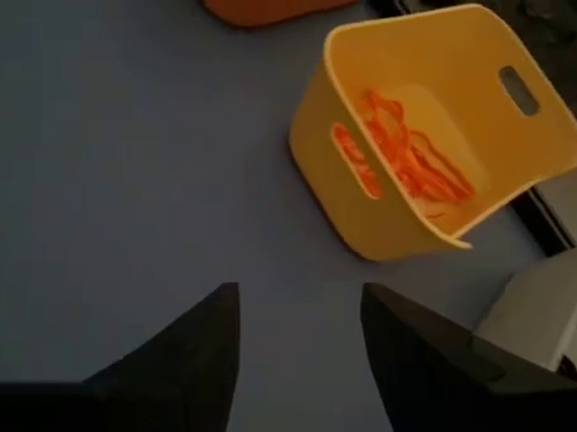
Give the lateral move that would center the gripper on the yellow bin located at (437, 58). Right 5.2 inches
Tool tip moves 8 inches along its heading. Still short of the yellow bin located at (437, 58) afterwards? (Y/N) Y
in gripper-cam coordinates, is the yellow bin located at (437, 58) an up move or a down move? Up
